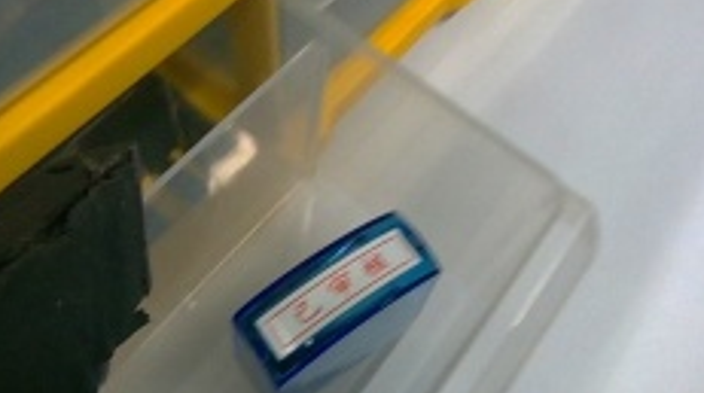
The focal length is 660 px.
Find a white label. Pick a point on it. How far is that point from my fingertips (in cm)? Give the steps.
Where the fingertips would meet: pixel (440, 196), depth ≈ 11.4 cm
White label: pixel (385, 257), depth ≈ 15.1 cm
Forward = object depth − fingertip depth = 15.1 − 11.4 = 3.7 cm
Right of the fingertips ≈ -0.9 cm
Down from the fingertips ≈ 1.6 cm
Straight-line distance = √(forward² + right² + down²) = √(3.7² + (-0.9)² + 1.6²) = 4.1 cm
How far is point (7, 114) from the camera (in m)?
0.115
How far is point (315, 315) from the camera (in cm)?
14.2
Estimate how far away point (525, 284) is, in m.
0.128
